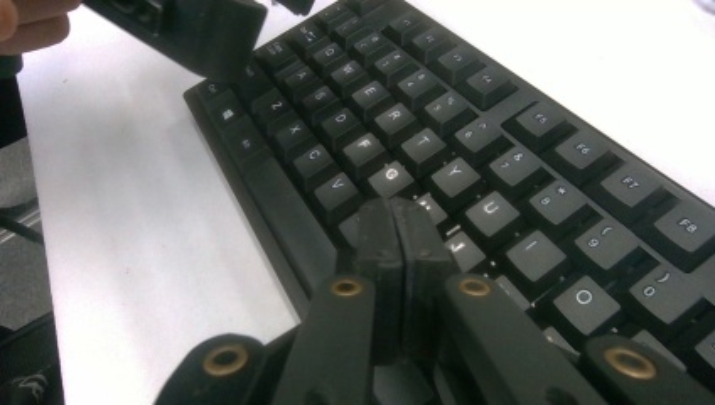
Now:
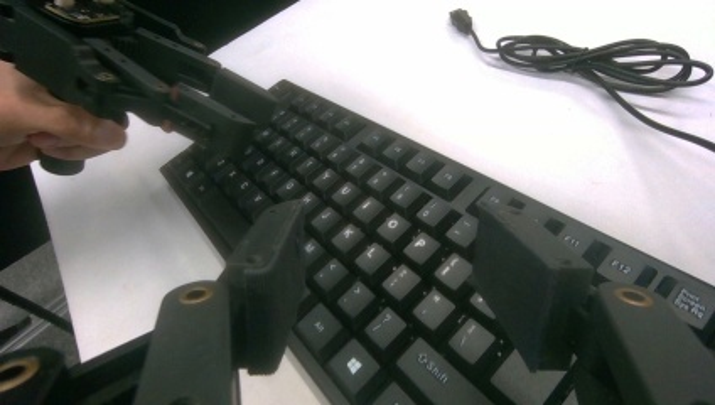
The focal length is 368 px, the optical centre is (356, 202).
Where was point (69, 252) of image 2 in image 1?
[51, 199]
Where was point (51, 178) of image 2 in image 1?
[34, 73]
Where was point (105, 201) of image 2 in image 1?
[104, 125]
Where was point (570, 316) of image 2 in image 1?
on the gripper
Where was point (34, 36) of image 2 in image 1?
out of view
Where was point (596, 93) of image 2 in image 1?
out of view
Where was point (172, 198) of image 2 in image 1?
[198, 141]
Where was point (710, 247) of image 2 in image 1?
out of view
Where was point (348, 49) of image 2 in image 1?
out of view
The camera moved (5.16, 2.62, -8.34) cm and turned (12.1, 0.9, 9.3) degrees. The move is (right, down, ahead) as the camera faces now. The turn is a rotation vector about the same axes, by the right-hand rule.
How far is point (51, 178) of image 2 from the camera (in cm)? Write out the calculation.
In image 1: (34, 73)
Lens distortion: small
Corrected for the turn = (34, 73) rotated by (-12.1, -0.9, -9.3) degrees = (25, 206)
Parallax in y = 206 - 178 = 28 px
Pixels from centre = 206 - 202 = 4 px
Depth = (focal length · move down - pixels from centre · move ahead) / parallax = (368 · 2.62 - 4 · (-8.34)) / 28 = (964.16 - (-33.36)) / 28 = 997.52 / 28 = 35.6 cm
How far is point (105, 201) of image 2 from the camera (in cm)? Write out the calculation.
In image 1: (104, 125)
Lens distortion: small
Corrected for the turn = (104, 125) rotated by (-12.1, -0.9, -9.3) degrees = (95, 245)
Parallax in y = 245 - 201 = 44 px
Pixels from centre = 245 - 202 = 43 px
Depth = (focal length · move down - pixels from centre · move ahead) / parallax = (368 · 2.62 - 43 · (-8.34)) / 44 = (964.16 - (-358.62)) / 44 = 1322.78 / 44 = 30.1 cm
